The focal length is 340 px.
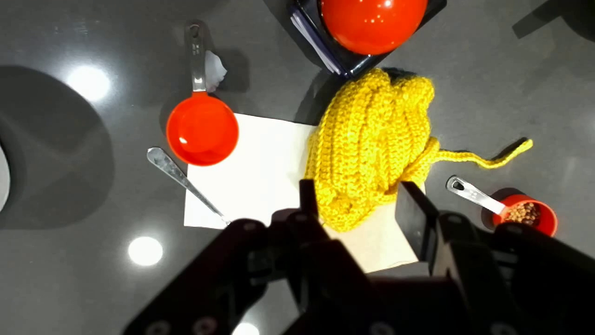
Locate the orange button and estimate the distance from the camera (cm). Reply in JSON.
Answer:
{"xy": [374, 23], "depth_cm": 27.2}

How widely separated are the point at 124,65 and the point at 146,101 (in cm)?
4.2

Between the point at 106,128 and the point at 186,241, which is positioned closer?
the point at 106,128

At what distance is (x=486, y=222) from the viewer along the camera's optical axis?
452mm

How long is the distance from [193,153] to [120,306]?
0.249 meters

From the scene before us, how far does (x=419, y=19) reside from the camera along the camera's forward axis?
28.5 cm

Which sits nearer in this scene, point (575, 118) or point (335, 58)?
point (335, 58)

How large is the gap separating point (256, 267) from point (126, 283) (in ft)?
1.346

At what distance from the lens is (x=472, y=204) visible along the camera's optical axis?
0.447 metres

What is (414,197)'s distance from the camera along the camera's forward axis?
15.5 cm

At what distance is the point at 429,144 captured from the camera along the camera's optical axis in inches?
15.32

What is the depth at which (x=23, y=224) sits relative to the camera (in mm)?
412

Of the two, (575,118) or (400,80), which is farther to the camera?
(575,118)

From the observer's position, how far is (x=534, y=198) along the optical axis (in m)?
0.451

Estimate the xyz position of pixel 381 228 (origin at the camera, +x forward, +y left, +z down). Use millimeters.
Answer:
(449, -110, 80)

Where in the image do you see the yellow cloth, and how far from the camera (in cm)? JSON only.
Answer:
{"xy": [365, 144], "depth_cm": 33.2}

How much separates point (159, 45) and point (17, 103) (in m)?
0.168

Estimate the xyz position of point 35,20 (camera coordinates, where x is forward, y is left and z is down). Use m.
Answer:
(0.347, 0.268, -0.150)

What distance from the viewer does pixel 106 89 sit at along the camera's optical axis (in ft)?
1.220
